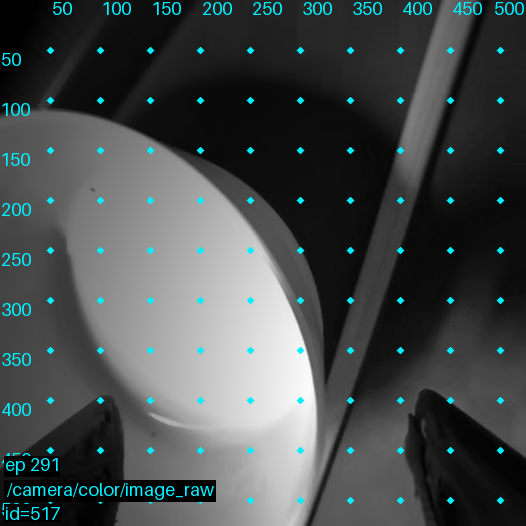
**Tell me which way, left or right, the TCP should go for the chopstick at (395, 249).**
right

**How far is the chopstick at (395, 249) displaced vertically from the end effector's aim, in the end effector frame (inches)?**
up: 1

